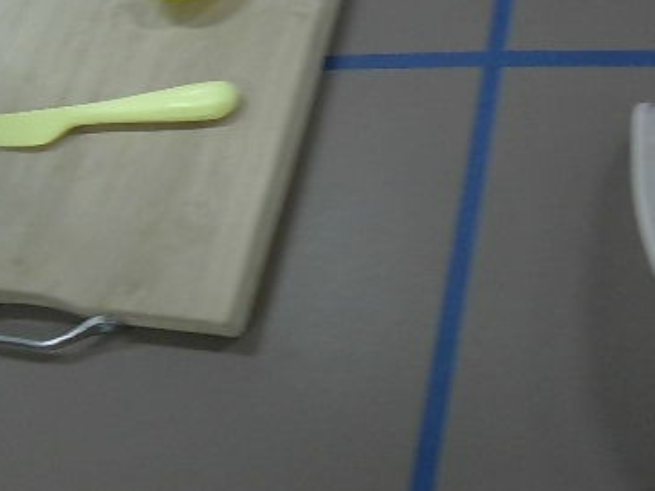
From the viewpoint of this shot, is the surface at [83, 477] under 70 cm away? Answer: yes
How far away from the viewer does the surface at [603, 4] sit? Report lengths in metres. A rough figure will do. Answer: 0.41 m, roughly.
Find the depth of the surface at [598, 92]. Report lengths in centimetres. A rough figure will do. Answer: Somewhere near 39 cm.
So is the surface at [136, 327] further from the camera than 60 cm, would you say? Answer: no
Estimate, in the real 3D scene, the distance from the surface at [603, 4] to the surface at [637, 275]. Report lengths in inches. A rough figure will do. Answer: My estimate is 6 in.
